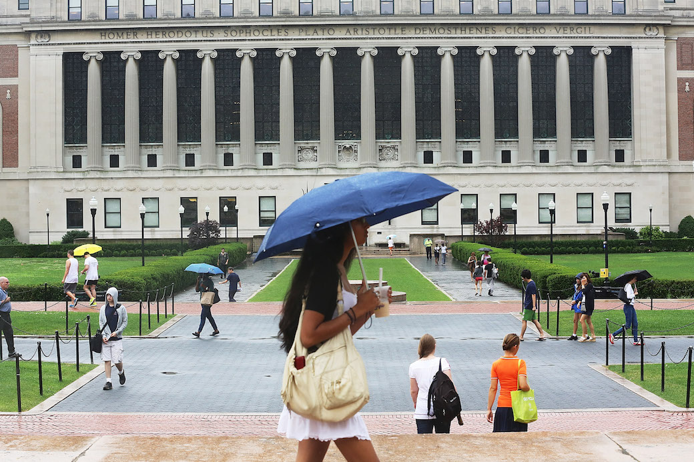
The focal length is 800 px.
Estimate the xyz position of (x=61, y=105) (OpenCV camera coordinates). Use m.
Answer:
(-25.78, -11.40, 72.56)

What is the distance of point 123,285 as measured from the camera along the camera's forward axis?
33.0 metres

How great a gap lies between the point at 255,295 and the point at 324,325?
31672mm

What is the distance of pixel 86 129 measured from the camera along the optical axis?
7381cm

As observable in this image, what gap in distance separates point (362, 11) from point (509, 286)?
3908cm

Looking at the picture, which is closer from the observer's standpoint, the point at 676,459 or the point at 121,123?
the point at 676,459

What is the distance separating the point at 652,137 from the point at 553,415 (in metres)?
62.8

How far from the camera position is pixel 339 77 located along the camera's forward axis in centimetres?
7325

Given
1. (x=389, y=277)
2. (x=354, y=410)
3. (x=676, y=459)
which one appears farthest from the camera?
(x=389, y=277)

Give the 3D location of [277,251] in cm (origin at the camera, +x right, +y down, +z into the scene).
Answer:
(-53, 15, 618)

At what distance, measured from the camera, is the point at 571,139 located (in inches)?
2867

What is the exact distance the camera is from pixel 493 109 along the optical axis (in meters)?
72.0

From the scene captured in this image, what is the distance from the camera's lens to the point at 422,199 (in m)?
6.16

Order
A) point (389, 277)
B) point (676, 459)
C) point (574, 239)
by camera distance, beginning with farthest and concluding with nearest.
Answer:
point (574, 239)
point (389, 277)
point (676, 459)

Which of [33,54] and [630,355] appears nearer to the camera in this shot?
[630,355]

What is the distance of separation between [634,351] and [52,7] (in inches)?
2604

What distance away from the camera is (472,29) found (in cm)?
7188

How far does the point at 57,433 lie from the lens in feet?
43.2

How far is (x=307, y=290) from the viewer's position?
558 cm

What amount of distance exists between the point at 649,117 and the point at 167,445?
234 feet

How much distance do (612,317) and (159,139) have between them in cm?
5492

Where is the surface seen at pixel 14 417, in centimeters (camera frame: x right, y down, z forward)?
(-592, 331, 1428)
